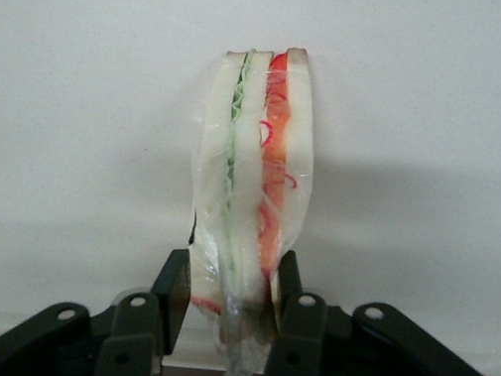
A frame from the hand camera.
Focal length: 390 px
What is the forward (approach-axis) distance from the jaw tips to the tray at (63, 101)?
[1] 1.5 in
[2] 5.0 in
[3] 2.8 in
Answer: 3
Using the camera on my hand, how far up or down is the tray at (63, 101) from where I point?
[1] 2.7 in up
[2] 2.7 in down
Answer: 1
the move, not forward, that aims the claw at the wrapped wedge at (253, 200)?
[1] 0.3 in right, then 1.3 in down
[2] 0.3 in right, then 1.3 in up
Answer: 2
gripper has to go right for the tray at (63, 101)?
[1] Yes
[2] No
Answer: 2
